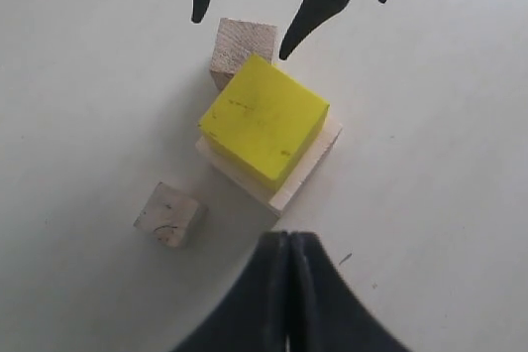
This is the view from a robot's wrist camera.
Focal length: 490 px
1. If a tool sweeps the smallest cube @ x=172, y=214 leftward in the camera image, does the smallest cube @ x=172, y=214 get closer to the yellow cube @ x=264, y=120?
no
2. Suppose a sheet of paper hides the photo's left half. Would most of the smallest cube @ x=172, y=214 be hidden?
yes
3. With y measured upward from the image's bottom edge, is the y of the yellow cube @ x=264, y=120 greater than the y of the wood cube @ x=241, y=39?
no
